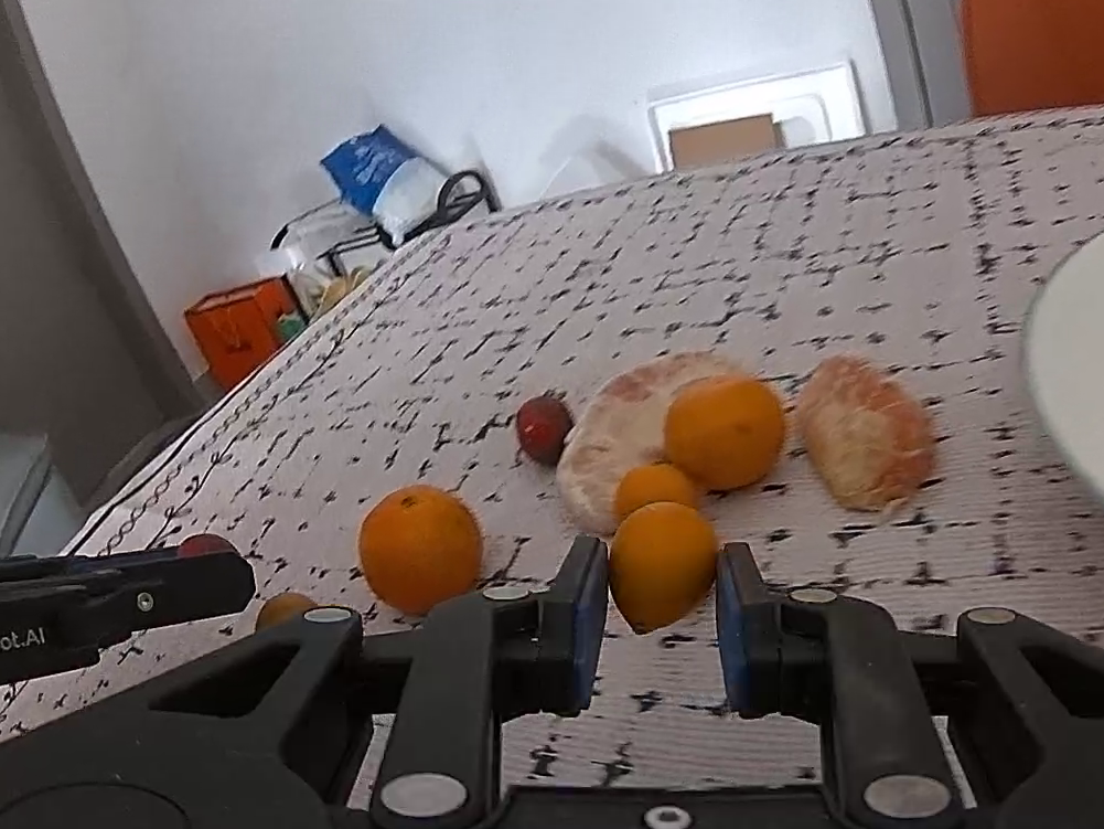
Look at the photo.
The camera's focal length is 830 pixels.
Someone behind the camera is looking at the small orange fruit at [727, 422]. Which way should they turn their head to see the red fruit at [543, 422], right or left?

Left

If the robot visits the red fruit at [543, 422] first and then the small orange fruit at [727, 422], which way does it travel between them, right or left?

Right

